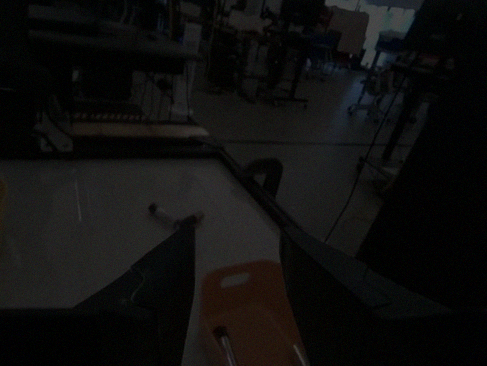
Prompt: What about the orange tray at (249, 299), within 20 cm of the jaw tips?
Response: no

